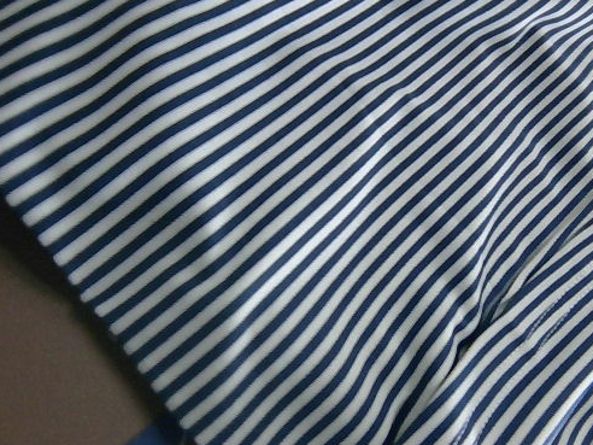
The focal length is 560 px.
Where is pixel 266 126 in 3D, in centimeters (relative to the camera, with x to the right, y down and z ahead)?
(-1.0, -3.3, 19.2)

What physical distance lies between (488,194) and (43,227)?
0.530 feet

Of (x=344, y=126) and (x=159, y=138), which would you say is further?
(x=344, y=126)

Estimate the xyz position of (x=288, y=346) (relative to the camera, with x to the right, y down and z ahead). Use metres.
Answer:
(-0.002, 0.038, 0.170)

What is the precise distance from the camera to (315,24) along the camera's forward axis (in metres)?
0.216

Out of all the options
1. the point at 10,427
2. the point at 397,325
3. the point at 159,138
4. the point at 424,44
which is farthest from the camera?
the point at 424,44

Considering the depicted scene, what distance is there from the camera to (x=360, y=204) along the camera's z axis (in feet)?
0.659

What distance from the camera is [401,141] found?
0.218 metres

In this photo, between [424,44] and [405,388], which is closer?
[405,388]

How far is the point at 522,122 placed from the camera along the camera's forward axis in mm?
249

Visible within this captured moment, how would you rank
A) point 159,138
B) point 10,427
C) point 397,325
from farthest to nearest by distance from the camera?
point 397,325 > point 159,138 > point 10,427

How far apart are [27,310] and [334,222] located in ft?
0.316

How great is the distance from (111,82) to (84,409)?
9.4cm

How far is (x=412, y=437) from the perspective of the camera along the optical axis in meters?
0.176

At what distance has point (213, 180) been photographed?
0.174 metres

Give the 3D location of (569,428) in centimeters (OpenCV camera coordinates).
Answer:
(10.5, 7.9, 20.6)

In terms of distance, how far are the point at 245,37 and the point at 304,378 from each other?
0.115 m

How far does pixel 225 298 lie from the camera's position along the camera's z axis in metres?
0.165

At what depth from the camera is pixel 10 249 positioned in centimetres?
15.9

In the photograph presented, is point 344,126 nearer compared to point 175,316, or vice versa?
point 175,316

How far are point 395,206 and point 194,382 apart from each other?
0.322 feet

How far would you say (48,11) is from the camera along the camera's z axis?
17.3cm

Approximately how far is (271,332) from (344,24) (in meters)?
0.128
